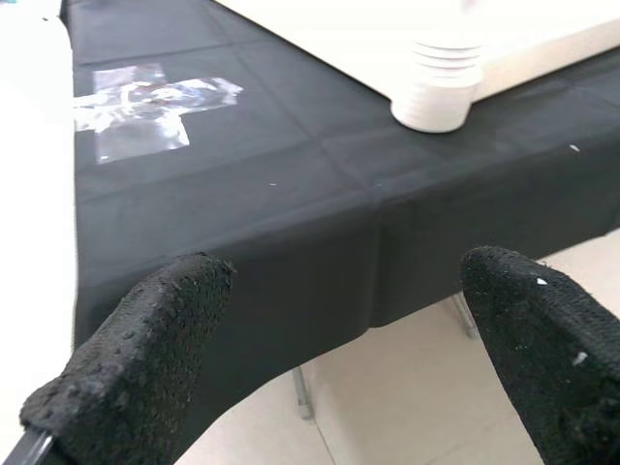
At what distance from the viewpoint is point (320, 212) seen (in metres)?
0.234

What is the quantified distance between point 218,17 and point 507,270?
47.6 cm

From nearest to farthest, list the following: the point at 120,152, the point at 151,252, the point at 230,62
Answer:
the point at 151,252
the point at 120,152
the point at 230,62

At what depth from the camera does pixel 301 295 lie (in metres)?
0.248

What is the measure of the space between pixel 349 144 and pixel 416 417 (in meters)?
0.731

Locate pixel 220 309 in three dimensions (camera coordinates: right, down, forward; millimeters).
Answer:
(-23, 18, 96)

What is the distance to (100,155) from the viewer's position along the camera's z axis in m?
0.267

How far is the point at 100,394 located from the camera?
5.5 centimetres

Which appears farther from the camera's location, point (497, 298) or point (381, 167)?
point (381, 167)

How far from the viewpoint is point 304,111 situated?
30.4 centimetres

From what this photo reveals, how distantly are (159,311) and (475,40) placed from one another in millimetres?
269

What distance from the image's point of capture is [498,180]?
265 mm

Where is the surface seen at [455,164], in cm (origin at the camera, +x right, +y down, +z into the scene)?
(9.3, -4.7, 26.4)

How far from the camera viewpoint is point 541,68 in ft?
1.067

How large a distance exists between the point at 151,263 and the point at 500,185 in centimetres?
22.4

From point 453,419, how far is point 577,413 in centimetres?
87.3

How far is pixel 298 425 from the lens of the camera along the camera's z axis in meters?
0.815

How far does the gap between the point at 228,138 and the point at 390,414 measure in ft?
2.428

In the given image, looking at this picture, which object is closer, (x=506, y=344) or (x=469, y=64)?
(x=506, y=344)

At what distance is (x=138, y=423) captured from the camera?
0.061m

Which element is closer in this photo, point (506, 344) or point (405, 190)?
point (506, 344)

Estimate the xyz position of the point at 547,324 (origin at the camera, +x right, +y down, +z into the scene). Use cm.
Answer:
(4.1, 1.6, 7.0)

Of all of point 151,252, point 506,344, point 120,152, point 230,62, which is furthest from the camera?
point 230,62
